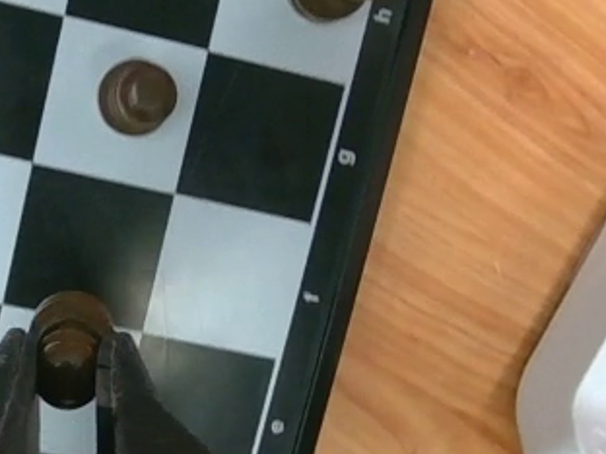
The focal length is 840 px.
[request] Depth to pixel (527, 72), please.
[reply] 22.2cm.
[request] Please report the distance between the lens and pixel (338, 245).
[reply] Somewhere near 19.4cm.
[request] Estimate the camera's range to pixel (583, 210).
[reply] Close to 23.2cm.
